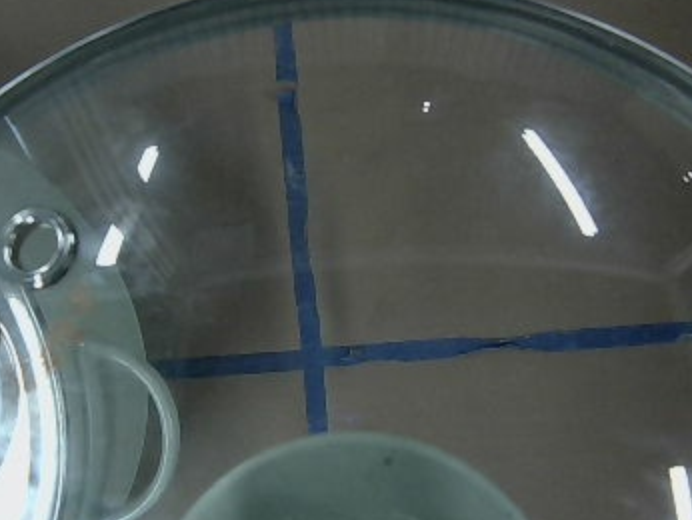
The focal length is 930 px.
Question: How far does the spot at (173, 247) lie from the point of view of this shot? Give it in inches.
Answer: Roughly 17.2 inches from the viewpoint.

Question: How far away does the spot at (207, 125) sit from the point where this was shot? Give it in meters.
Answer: About 0.439 meters.

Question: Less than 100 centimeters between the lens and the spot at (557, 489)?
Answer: Yes

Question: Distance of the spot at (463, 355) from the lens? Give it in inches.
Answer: 17.6 inches or so.

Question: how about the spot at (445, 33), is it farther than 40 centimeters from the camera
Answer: No

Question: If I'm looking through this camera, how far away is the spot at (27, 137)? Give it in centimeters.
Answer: Its depth is about 20.6 centimeters.

